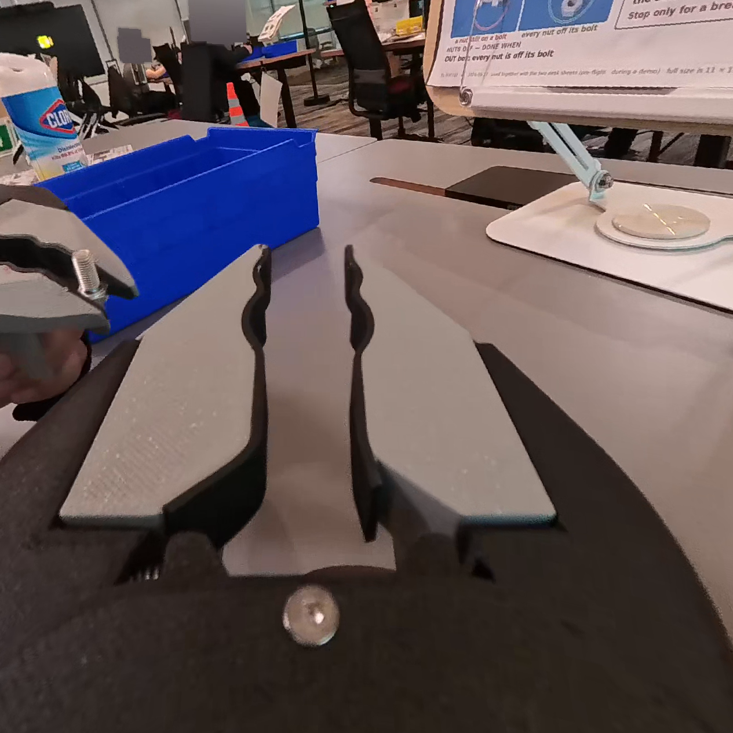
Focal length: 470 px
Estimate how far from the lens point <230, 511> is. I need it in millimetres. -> 74 mm, roughly.
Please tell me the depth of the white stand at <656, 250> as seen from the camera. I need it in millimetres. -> Roughly 369 mm.
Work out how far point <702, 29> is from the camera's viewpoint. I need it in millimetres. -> 235 mm.
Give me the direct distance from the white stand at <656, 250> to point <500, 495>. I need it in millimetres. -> They're about 372 mm apart.
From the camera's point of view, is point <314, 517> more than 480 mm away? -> No
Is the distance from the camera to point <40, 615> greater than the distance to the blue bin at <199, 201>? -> No
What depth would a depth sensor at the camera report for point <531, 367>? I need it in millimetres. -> Roughly 291 mm from the viewpoint.
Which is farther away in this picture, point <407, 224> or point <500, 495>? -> Point <407, 224> sits farther back.
